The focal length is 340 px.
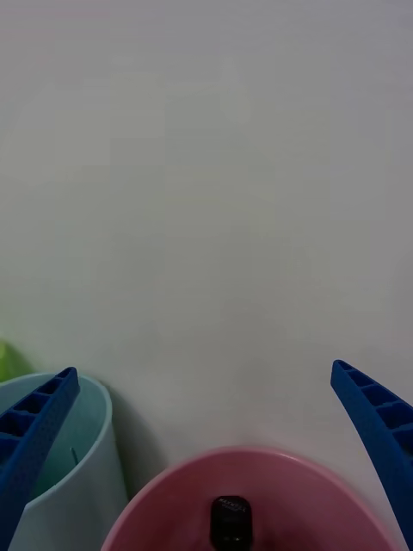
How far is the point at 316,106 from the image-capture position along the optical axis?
16.3cm

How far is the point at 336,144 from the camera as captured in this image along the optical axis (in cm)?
16.3

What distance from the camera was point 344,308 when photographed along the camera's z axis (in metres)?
0.19

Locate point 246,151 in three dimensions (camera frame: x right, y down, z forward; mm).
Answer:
(24, -71, 188)

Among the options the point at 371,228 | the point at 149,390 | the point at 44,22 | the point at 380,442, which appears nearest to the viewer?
the point at 380,442

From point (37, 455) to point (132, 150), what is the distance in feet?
0.62

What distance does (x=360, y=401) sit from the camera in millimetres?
113

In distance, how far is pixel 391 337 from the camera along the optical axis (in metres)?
0.18

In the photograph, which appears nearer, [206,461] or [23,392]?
[206,461]

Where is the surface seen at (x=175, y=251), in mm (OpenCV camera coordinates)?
(-20, -19, 240)

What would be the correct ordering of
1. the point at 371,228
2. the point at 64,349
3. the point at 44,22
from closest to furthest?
the point at 371,228 → the point at 44,22 → the point at 64,349

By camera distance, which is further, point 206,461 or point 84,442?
point 84,442

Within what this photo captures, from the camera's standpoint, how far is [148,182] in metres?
0.23

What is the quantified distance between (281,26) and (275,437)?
0.841 ft

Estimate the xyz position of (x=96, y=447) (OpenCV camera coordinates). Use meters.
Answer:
(-0.084, 0.135, 0.267)

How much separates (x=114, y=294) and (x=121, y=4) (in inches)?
7.92

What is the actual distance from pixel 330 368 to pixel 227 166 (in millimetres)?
137

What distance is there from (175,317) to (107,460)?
14.3 cm

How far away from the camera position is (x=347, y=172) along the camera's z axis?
166 millimetres

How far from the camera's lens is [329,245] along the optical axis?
0.18 metres

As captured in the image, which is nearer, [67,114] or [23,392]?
[67,114]

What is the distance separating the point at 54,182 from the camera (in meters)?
0.28

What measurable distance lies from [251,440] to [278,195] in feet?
0.62
